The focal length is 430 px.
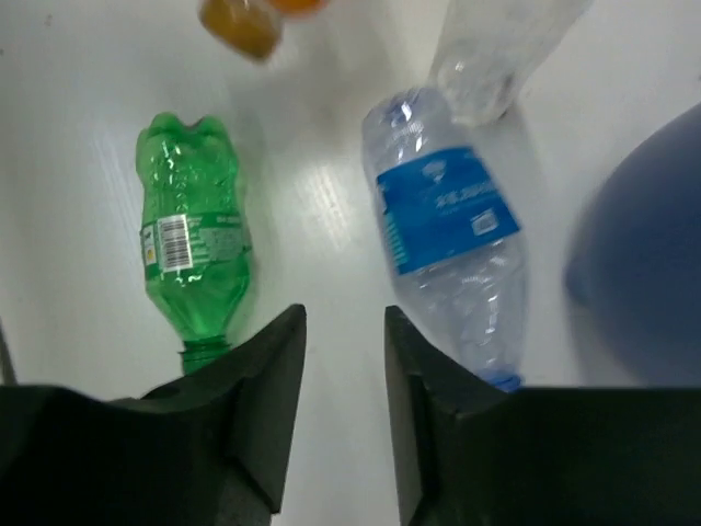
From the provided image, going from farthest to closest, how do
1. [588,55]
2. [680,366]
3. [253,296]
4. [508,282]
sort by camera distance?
[588,55], [253,296], [508,282], [680,366]

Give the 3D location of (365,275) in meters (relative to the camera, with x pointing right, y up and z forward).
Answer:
(0.003, -0.011, 0.303)

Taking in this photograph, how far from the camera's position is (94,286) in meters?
0.292

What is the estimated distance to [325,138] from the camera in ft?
1.021

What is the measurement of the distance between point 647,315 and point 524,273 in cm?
7.7

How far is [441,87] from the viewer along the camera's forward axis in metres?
0.314

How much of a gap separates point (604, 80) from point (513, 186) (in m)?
0.114

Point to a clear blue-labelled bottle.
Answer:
(449, 229)

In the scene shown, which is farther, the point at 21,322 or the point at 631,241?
the point at 21,322

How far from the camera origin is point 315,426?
292mm

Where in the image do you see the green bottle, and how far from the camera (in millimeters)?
(196, 236), 242 millimeters

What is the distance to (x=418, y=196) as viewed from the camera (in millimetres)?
258

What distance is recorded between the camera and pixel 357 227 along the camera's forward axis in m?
0.306

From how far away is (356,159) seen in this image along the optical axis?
311 mm

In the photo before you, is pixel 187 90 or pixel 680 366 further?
pixel 187 90

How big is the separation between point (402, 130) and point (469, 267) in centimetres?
9.5

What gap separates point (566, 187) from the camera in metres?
0.317

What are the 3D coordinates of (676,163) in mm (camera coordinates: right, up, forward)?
(163, 50, 220)

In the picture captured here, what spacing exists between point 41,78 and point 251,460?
0.347 m
